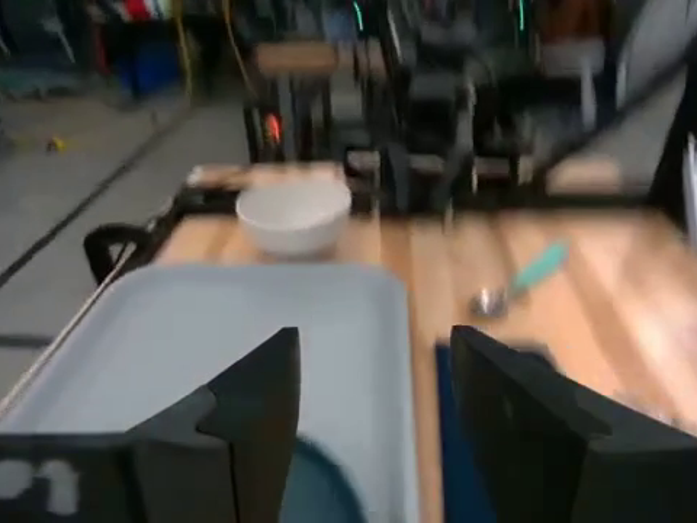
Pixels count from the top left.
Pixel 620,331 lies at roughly 501 millimetres from the camera.
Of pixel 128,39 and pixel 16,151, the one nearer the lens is pixel 16,151.
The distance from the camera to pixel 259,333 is 512 millimetres.
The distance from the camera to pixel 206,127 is 3706 millimetres.
